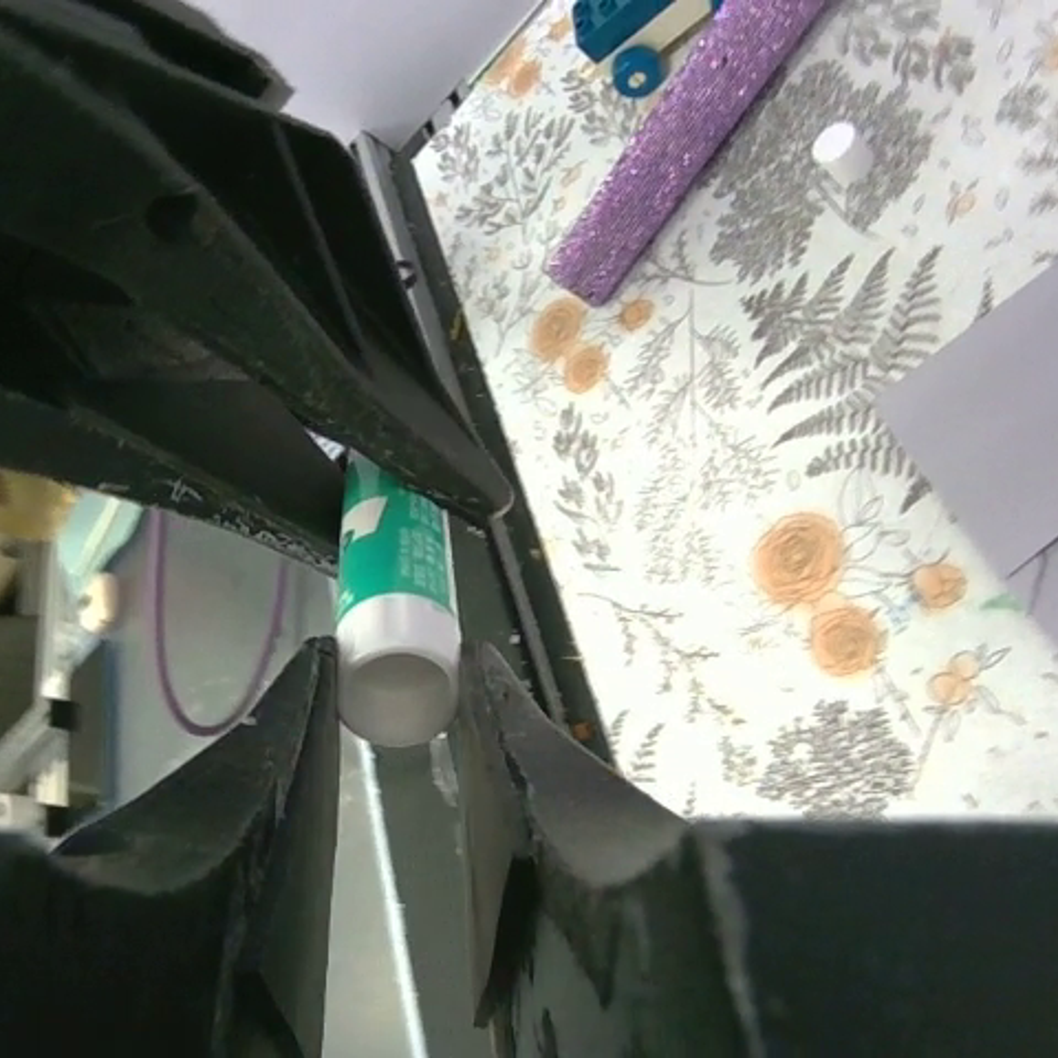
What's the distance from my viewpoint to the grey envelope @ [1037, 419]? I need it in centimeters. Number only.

33.9

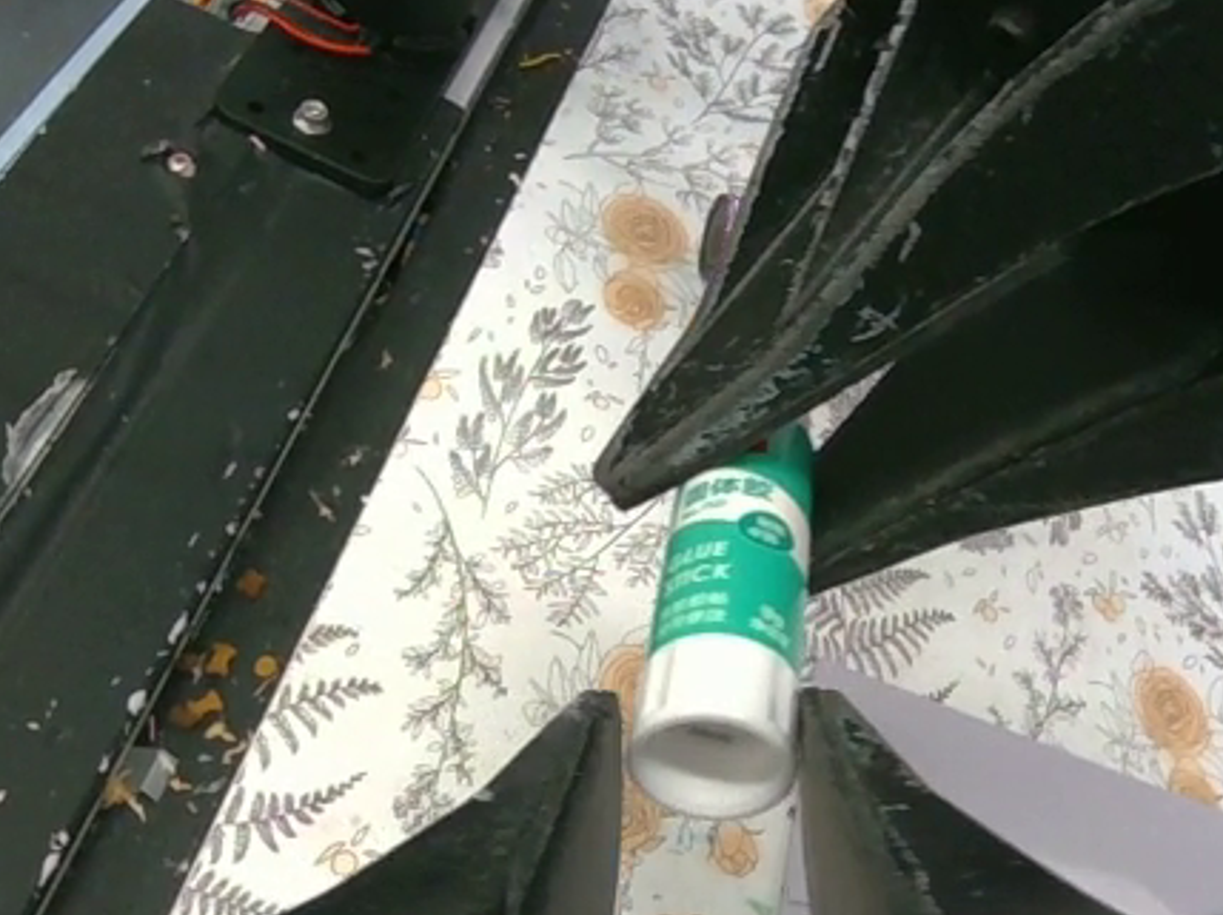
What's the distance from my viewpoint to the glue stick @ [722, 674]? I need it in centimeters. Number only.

13.8

